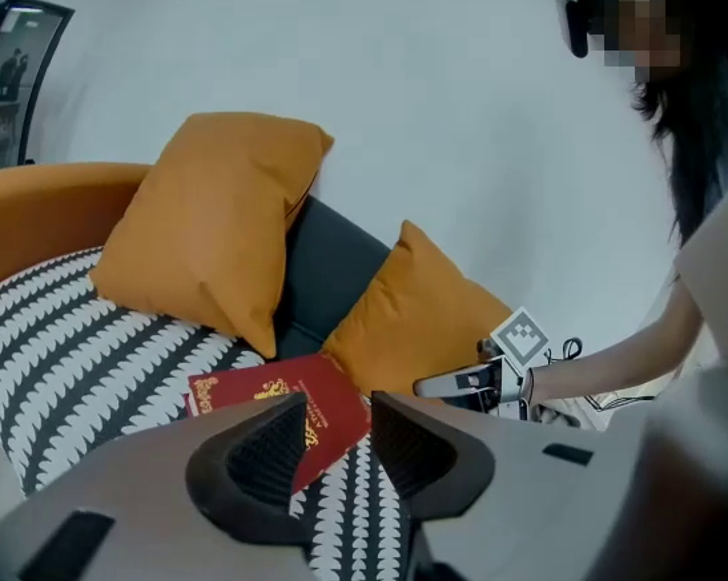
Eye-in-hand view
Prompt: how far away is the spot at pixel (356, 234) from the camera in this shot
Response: 51.4 centimeters

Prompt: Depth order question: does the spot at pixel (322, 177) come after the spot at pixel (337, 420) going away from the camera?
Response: Yep

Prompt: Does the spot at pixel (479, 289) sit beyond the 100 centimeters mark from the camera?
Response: Nope

